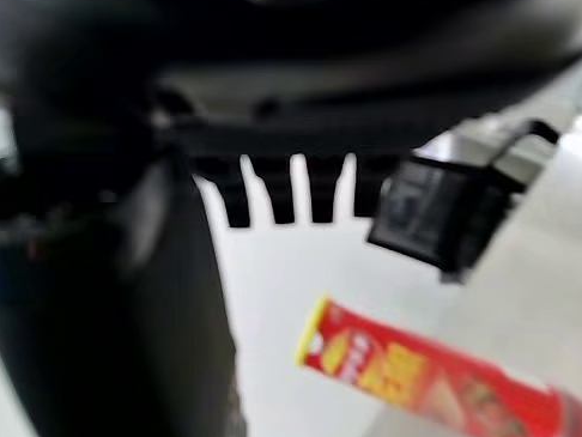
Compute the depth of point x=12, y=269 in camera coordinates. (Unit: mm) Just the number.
65

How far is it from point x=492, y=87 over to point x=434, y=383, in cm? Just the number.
23.4

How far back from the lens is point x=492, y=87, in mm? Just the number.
58

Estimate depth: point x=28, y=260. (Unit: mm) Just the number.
64

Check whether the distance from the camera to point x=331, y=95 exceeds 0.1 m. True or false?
False

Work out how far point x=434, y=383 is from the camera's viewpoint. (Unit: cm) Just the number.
23.8

